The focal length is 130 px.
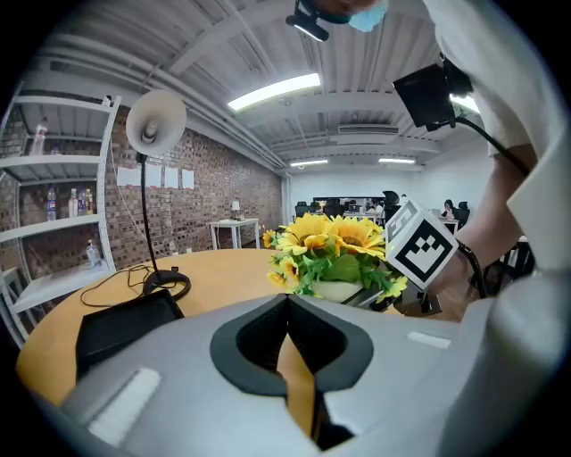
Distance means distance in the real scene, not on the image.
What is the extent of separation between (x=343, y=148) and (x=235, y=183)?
3653 mm

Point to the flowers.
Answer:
(335, 254)

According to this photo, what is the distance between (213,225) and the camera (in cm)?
215.5

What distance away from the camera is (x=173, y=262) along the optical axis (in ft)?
1.63

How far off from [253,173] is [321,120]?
218.7 centimetres

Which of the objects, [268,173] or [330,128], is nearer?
[330,128]

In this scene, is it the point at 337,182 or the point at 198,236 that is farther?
the point at 337,182

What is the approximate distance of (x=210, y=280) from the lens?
393 millimetres

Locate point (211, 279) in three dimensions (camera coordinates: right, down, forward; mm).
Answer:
(-248, 172, 398)

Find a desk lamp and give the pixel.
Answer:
(156, 126)

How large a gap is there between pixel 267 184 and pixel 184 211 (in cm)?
303.5

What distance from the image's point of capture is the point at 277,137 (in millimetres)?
3249

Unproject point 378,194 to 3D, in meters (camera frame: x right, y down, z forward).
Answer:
(3.389, -1.253, 4.325)

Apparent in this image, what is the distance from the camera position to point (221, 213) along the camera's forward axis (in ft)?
8.13

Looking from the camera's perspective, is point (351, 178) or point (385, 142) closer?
point (385, 142)

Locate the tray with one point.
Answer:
(126,326)

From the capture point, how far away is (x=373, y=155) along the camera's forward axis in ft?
13.44

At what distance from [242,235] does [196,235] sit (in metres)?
1.23

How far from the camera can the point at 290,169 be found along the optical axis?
189.19 inches

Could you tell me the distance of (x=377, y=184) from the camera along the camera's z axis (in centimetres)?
428.3
